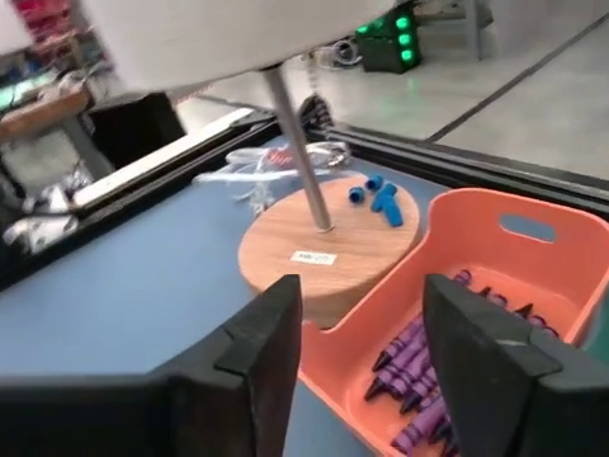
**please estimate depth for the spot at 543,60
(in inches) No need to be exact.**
102 inches

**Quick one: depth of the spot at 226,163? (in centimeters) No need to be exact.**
57 centimeters

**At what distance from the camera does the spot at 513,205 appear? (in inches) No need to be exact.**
9 inches

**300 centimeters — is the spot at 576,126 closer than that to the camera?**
yes

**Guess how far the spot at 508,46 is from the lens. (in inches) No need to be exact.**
115 inches

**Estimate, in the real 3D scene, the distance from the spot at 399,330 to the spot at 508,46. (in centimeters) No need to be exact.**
333 centimeters

